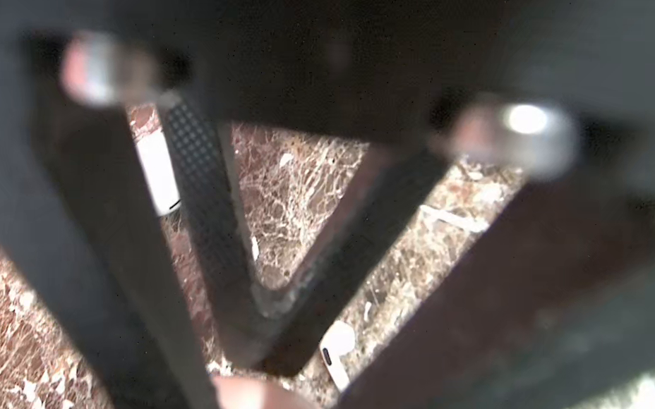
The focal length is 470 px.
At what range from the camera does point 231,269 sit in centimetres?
8.6

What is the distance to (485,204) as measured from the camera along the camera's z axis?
0.248 meters

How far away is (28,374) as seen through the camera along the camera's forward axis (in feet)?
0.854

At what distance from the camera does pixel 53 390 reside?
0.835 feet

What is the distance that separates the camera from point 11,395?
0.845 ft

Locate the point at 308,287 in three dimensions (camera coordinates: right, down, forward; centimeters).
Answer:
(-0.4, 1.4, 8.8)

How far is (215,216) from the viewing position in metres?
0.082

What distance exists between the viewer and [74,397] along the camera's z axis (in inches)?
9.86

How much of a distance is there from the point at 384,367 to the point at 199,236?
1.72 inches

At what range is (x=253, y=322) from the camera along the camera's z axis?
90mm

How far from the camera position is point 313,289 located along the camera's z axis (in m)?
0.088

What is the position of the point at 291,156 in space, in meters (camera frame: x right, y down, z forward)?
(-0.023, -0.027, 0.276)

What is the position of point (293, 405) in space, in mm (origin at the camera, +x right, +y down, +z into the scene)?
(-7, 32, 83)
